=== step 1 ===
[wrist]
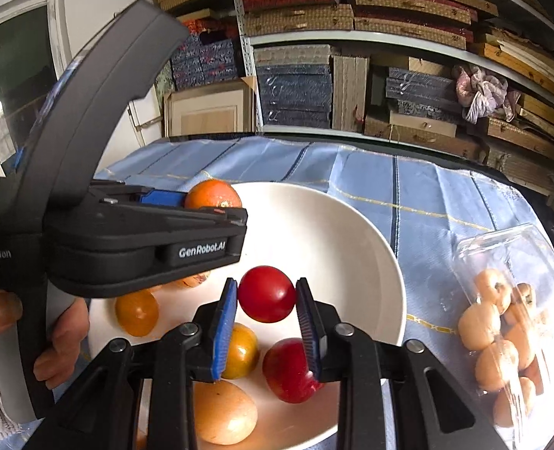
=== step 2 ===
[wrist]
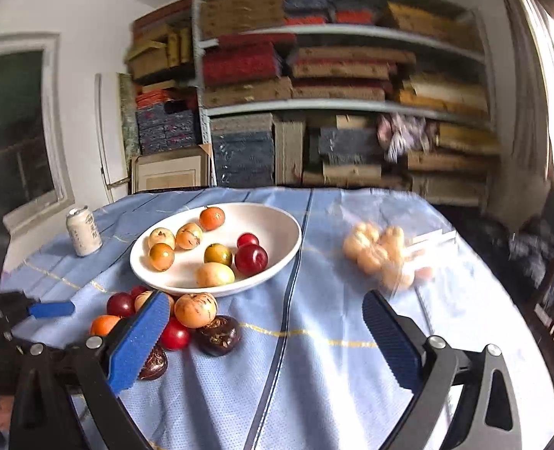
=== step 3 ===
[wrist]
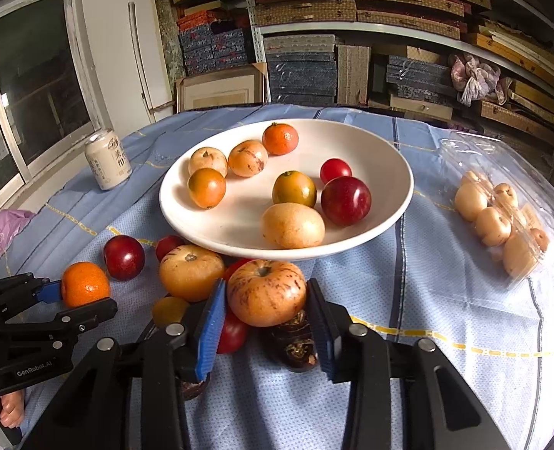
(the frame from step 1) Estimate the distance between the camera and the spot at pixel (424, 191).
29.3 cm
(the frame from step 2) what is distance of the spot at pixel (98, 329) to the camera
16.1 cm
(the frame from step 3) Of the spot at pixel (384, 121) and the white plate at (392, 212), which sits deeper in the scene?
The spot at pixel (384, 121)
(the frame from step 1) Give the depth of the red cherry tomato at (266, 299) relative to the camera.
11.0 cm
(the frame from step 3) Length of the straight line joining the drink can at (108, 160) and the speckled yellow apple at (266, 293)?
33.5 cm
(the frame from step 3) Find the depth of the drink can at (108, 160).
28.5 cm
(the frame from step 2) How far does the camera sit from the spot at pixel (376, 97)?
108.8 cm
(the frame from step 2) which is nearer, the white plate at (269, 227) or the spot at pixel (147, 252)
The spot at pixel (147, 252)
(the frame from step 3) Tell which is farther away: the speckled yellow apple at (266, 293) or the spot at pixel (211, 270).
The spot at pixel (211, 270)
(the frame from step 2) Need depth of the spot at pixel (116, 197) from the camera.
140.4 cm
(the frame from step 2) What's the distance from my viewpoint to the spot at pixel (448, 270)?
27.9 cm
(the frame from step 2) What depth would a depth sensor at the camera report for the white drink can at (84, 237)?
34.3 cm
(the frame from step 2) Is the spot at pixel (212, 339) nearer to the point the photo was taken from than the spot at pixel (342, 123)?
Yes
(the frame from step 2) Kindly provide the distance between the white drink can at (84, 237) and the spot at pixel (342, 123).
131.7 cm
